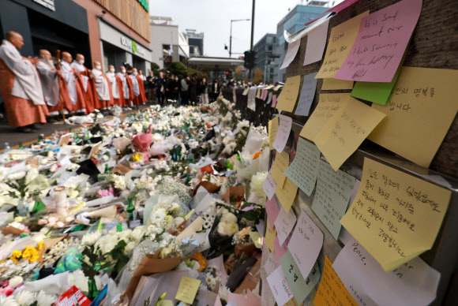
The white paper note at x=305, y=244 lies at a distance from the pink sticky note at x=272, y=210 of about 14 cm.
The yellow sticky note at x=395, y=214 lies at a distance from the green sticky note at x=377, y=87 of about 10 cm.
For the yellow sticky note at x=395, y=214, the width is 8 cm.
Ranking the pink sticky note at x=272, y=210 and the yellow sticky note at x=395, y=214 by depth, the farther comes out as the pink sticky note.
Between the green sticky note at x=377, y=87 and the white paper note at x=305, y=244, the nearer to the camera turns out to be the green sticky note.
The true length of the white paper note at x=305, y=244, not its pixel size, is 7 cm.
